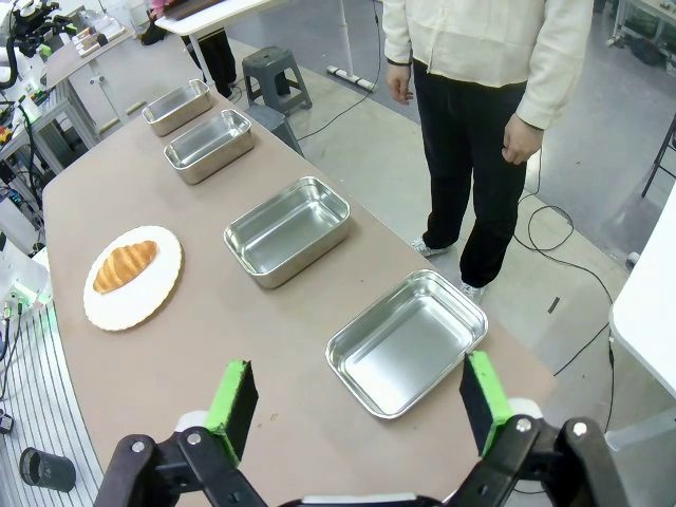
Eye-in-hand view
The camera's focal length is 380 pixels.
### Is the bread at (x=125, y=265) nearer to the camera than point (x=410, y=131), or the other way round?
The bread at (x=125, y=265).

### Checking: how far is point (x=520, y=235) from my camera right now? A rough figure will do.
~160 centimetres.

### what is distance of point (x=562, y=211) to the camera
A rough figure will do.
~164 centimetres.

### Please report the distance between the lens and point (x=637, y=99). A rough figure will do.
~210 centimetres.

### Does point (x=327, y=373) sit beyond the 88 centimetres mark from the camera?
No.

### Judging by depth only, is point (x=513, y=365) nearer to the viewer than point (x=619, y=40)?
Yes.

